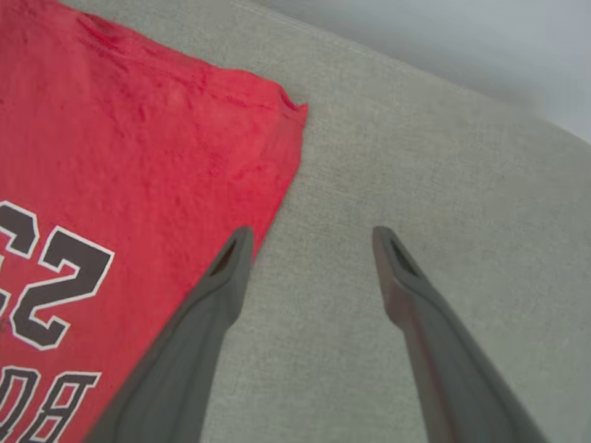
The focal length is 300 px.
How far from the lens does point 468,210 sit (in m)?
0.24

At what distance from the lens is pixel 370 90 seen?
228mm

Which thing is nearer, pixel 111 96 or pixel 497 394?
pixel 497 394

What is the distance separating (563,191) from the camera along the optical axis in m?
0.25

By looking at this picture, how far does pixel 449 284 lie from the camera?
23.5cm

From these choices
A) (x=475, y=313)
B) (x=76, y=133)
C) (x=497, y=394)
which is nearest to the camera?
(x=497, y=394)

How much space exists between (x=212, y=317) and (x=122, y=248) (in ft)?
0.54

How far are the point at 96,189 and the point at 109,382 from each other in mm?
134

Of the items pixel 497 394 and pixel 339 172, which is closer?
pixel 497 394

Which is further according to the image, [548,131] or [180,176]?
[548,131]

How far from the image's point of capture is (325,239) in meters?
0.22

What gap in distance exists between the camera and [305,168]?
0.722 ft

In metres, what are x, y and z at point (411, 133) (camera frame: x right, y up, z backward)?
(0.091, 0.070, -0.232)

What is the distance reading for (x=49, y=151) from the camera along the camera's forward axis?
0.658 ft

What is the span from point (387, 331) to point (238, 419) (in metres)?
0.13

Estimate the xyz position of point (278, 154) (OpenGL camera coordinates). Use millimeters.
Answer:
(-12, 49, -217)

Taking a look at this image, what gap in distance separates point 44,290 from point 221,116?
0.554 feet

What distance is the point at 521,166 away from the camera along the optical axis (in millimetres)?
247

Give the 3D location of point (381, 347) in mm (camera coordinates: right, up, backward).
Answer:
(67, -98, -230)

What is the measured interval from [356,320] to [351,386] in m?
0.05

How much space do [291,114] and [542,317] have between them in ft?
0.91

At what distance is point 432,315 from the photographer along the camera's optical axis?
7.2 centimetres

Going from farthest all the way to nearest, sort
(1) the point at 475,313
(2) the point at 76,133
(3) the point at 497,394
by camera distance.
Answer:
(1) the point at 475,313
(2) the point at 76,133
(3) the point at 497,394
